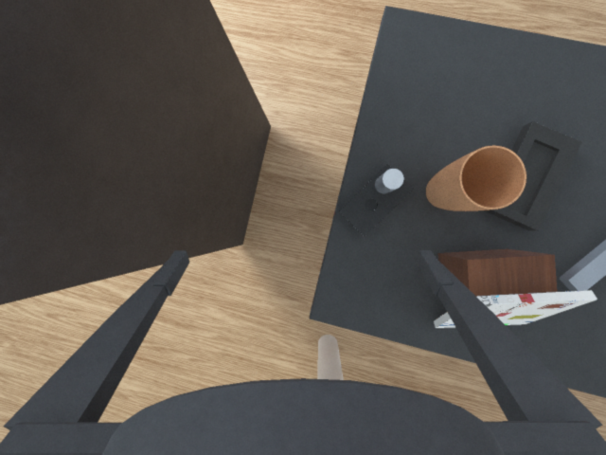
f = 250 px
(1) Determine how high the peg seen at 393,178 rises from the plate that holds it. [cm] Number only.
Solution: 5.0
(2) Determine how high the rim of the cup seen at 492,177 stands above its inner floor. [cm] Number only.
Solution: 11.4
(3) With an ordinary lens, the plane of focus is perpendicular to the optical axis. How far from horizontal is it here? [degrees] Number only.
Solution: 4
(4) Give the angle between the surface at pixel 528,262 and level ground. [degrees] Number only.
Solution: 0
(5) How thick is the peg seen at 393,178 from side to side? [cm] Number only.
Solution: 2.9
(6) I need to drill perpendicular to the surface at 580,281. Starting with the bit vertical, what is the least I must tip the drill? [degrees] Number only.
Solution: 0
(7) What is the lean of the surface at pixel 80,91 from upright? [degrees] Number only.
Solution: 0
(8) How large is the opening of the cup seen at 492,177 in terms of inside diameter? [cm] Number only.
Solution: 7.1
